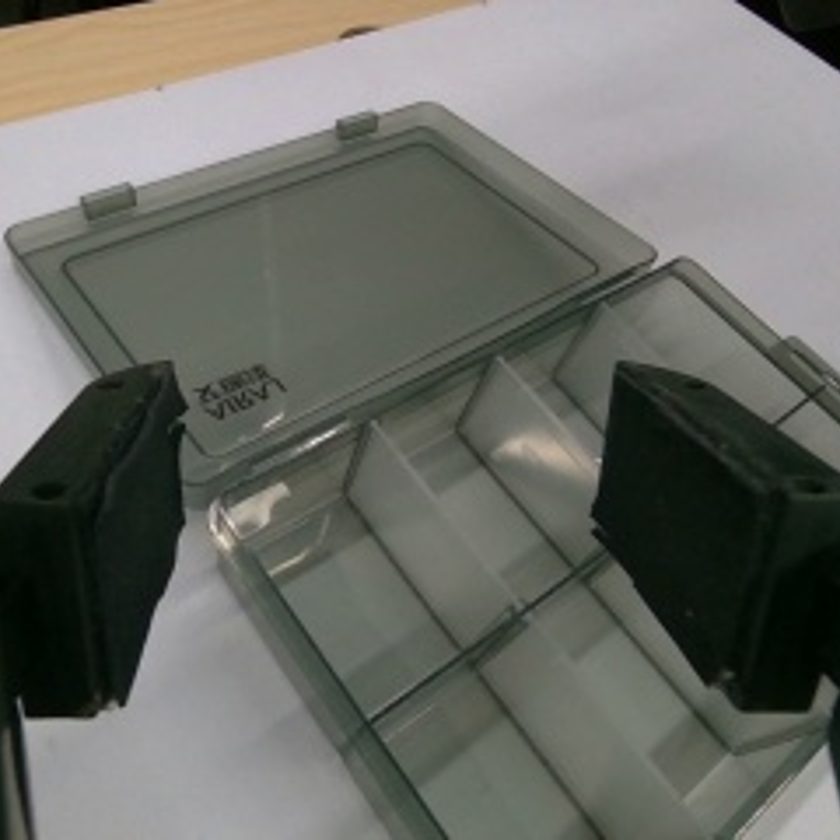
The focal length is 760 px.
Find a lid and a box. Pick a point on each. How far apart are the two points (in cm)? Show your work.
Lid: pixel (323, 264), depth ~ 29.2 cm
Box: pixel (393, 306), depth ~ 28.6 cm
Difference in the image plane ~ 3.2 cm
Depth difference = 29.2 - 28.6 = 0.6 cm
Distance = sqrt(difference in the image plane**2 + depth difference**2) = sqrt(3.2**2 + 0.6**2) = 3.3 cm
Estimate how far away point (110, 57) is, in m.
0.377
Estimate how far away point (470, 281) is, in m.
0.301
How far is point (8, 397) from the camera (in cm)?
23.8
